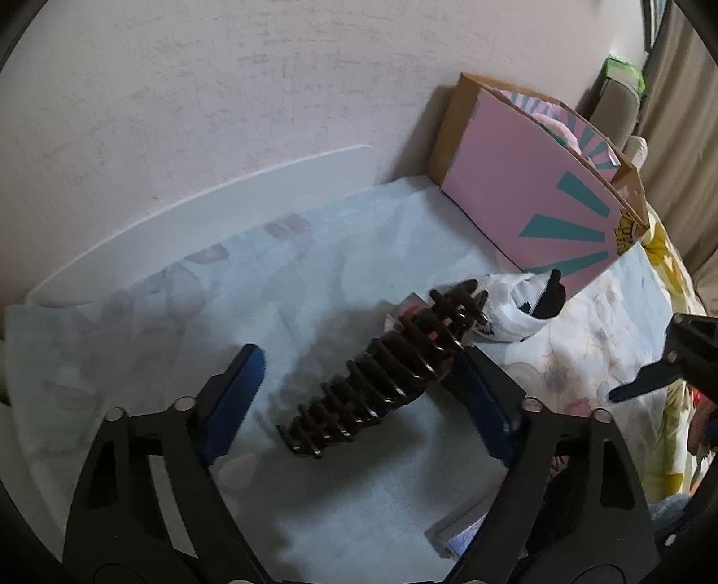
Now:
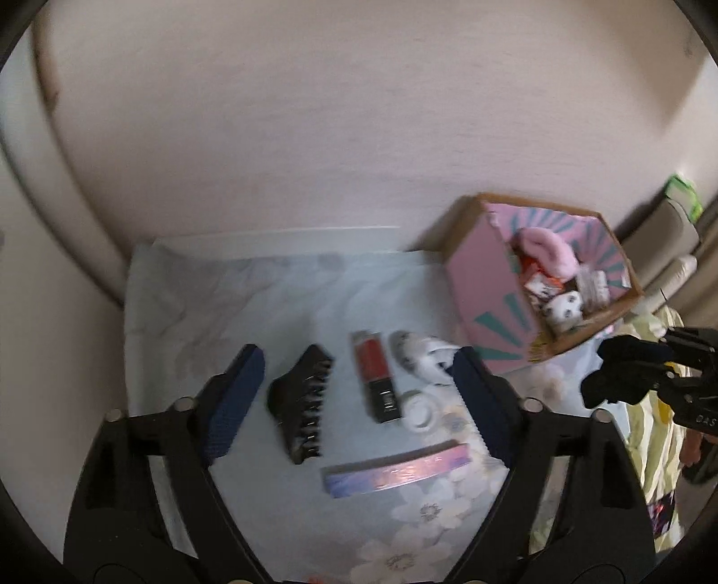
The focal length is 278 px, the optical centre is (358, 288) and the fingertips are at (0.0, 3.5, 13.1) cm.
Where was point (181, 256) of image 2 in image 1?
[68, 306]
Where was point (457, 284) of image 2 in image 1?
[473, 200]
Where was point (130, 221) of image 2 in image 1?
out of view
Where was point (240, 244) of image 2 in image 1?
[140, 245]
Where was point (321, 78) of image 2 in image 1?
out of view
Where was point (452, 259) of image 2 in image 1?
[450, 173]
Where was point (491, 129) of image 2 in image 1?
out of view
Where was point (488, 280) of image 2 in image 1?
[525, 172]
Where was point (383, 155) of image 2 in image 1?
[331, 22]
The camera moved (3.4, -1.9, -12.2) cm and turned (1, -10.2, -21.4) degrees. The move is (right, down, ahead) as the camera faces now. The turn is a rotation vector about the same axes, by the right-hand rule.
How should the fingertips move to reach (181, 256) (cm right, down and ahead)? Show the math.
Same point in image 1: (68, 306)
Lens distortion: too large to triangulate
Depth by eye ≈ 26.7 cm
Right of the camera ≈ -20.0 cm
Down from the camera ≈ -3.6 cm
Offset = (right, down, depth) − fingertips = (-20.0, -3.6, 26.7) − (0.0, 3.5, 13.1) = (-20.0, -7.1, 13.6) cm
If I closed now, would that point be between the fingertips? no
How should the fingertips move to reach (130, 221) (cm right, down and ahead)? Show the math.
Same point in image 1: out of view, so can't triangulate
Depth by eye ≈ 20.1 cm
Right of the camera ≈ -22.9 cm
Down from the camera ≈ -6.7 cm
Offset = (right, down, depth) − fingertips = (-22.9, -6.7, 20.1) − (0.0, 3.5, 13.1) = (-22.9, -10.2, 7.0) cm
If I closed now, would that point be between the fingertips? no
